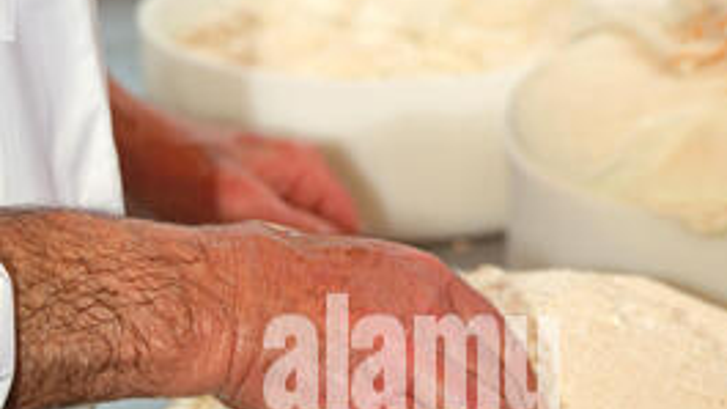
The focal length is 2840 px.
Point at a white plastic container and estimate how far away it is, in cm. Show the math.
Location: (355, 122)
Opposite edges: (146, 1), (503, 155)
Span in pixels = √((503 − 146)² + (155 − 1)²) = 389 px
Actual span ≈ 21.0 cm
Distance from the camera = focal length × actual span / span in pixels = 2840 × 21.0 / 389 = 153.3 cm
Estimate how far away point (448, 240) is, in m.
1.55
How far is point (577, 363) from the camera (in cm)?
120.6
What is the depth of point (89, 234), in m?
1.08
